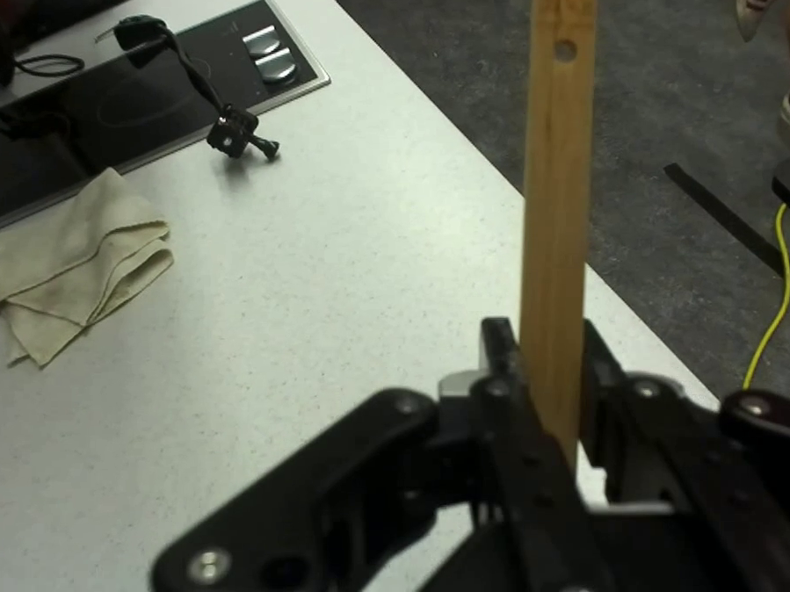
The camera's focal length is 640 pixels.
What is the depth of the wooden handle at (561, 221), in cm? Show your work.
Actual size ≈ 1.4 cm
Endpoints: (525, 220), (587, 223)
Size in the image = sqrt((587 - 525)^2 + (223 - 220)^2) = 62 px
Depth = focal length * actual size / size in the image = 640 * 1.4 / 62 = 14.5 cm
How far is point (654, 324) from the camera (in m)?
1.43
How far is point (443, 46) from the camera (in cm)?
241.5
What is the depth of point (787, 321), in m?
1.36
